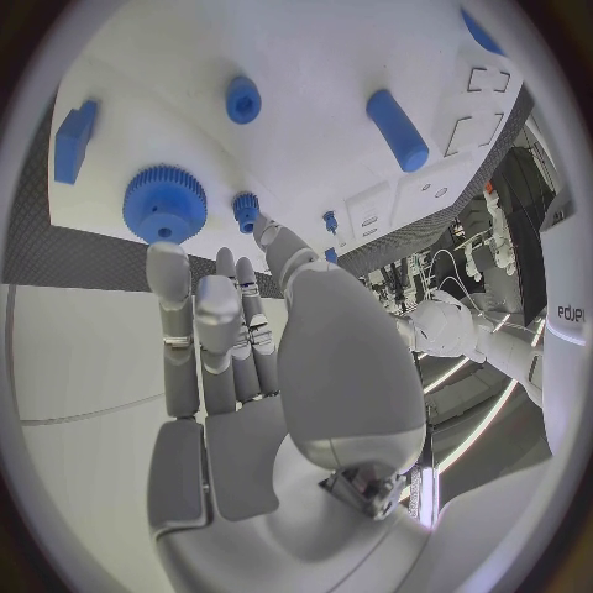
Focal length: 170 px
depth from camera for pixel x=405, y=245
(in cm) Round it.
43 cm
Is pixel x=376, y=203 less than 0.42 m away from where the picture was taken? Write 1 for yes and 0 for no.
1
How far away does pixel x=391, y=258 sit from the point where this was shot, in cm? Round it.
53 cm
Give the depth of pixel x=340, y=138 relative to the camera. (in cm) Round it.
9 cm
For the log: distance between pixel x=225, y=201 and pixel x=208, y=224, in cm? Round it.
3 cm
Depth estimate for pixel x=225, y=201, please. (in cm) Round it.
12 cm
